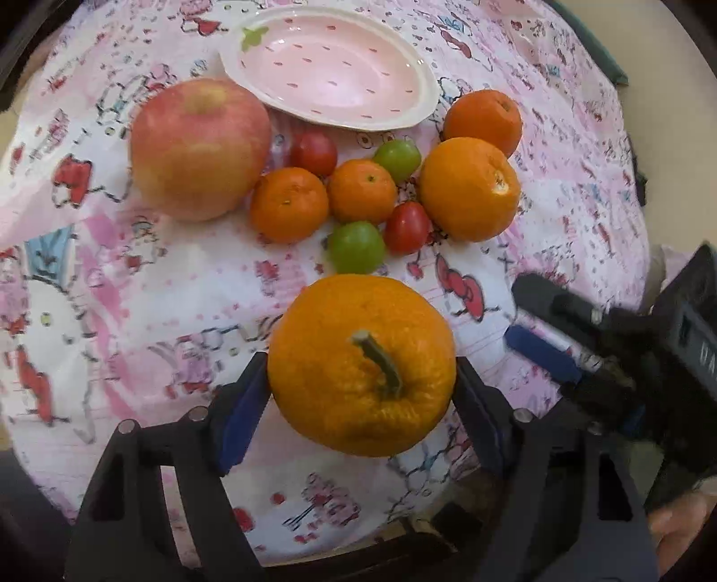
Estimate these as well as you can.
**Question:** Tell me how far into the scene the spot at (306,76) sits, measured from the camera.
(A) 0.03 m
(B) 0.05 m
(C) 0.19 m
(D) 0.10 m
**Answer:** (C) 0.19 m

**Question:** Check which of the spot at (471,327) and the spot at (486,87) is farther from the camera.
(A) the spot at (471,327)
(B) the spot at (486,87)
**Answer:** (B) the spot at (486,87)

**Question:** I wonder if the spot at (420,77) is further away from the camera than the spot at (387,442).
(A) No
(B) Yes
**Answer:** (B) Yes

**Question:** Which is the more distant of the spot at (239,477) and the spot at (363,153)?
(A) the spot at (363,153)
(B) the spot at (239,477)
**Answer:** (A) the spot at (363,153)

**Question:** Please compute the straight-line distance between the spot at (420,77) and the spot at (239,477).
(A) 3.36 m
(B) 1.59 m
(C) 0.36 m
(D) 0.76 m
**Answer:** (C) 0.36 m

